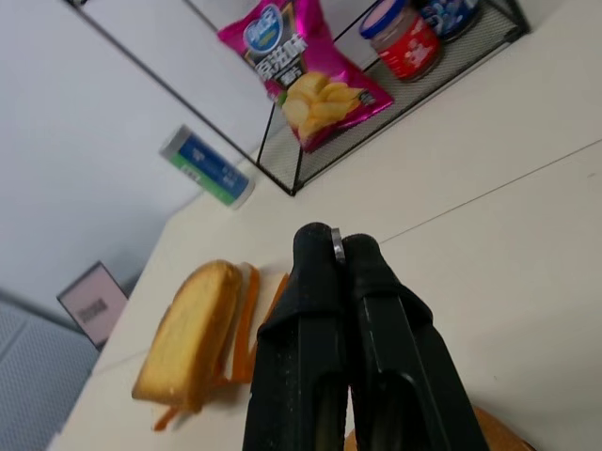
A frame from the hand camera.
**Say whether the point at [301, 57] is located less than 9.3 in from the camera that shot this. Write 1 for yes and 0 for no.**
0

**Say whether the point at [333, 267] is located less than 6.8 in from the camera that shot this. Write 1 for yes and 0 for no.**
1

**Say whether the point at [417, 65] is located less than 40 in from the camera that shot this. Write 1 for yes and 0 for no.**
1

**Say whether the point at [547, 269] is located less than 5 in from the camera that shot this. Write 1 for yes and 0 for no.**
0

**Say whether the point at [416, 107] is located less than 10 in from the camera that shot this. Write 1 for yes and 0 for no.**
0

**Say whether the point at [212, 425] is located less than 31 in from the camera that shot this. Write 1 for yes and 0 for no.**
1

